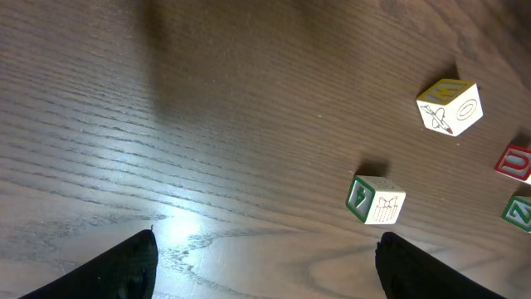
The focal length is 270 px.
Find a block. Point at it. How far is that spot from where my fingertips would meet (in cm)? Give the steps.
Where the fingertips would meet: pixel (264, 245), depth ≈ 9.5 cm
Block: pixel (449, 103), depth ≈ 19.3 cm
Ahead = object depth - fingertip depth = 19.3 - 9.5 = 9.8 cm
Right of the fingertips ≈ 13.3 cm
Down from the fingertips ≈ -6.8 cm
Distance = √(ahead² + right² + down²) = √(9.8² + 13.3² + (-6.8)²) = 17.9 cm
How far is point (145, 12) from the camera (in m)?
0.147
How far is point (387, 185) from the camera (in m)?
0.220
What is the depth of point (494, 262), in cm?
34.2
